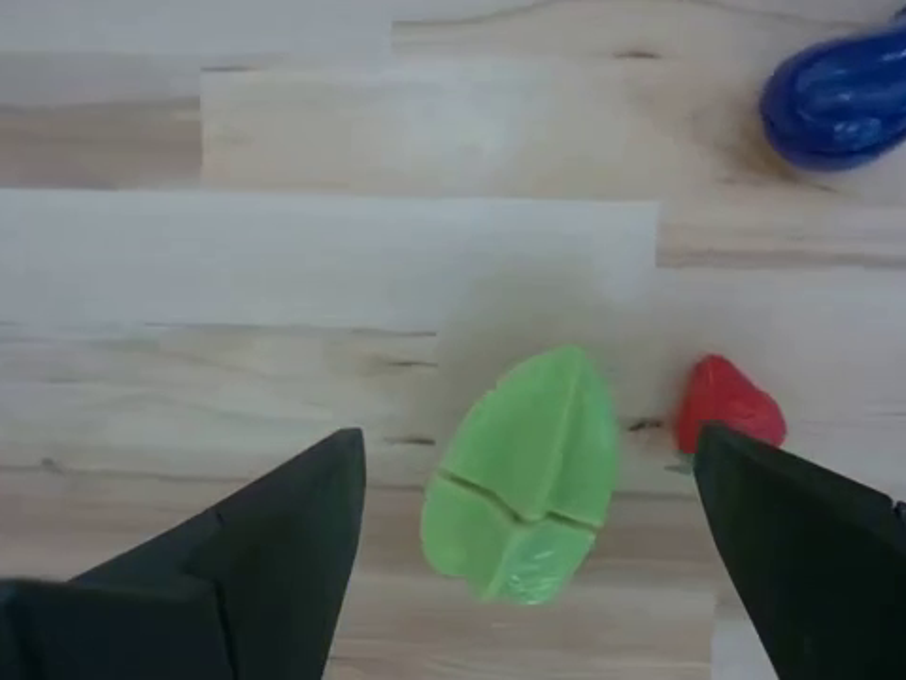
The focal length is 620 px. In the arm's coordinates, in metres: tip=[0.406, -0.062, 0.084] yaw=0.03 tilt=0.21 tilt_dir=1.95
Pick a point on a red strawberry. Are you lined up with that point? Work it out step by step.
Red strawberry: at (725, 399)
Going straight down, the gripper lands at: (529, 375)
Offset right in the image ≈ 0.058 m
Offset up in the image ≈ -0.010 m
Image right, in the arm's axes = (cos(yaw), sin(yaw)) = (cos(0.03), sin(0.03)) = (1.000, 0.030)
Image up, in the arm's axes = (-sin(yaw), cos(yaw)) = (-0.030, 1.000)
Move = offset right × image right + offset up × image up = 0.058 × (1.000, 0.030) + (-0.010) × (-0.030, 1.000) = (0.058, -0.008) m
Goal = tip + move = (0.406, -0.062) + (0.058, -0.008) = (0.464, -0.070) m
Length of the move = √(0.058² + (-0.008)²) = 0.059 m
Lined up (within 0.02 m)? 0.059 ≥ 0.02, so no
